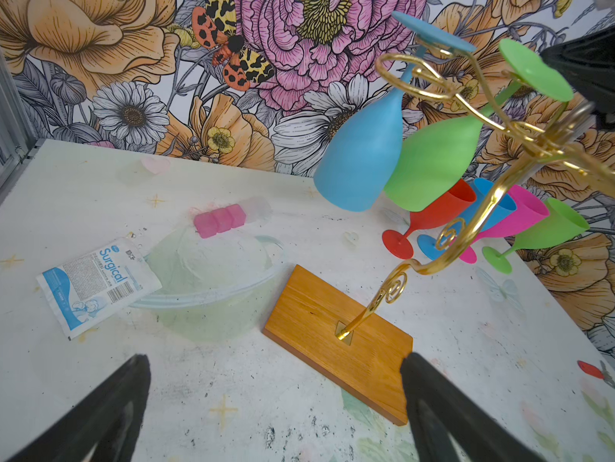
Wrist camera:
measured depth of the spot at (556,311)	67 cm
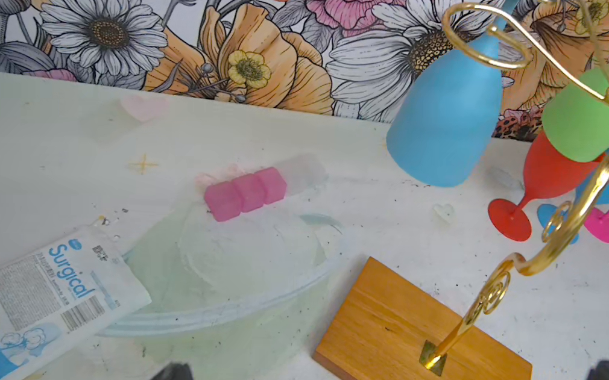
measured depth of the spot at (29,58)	58 cm
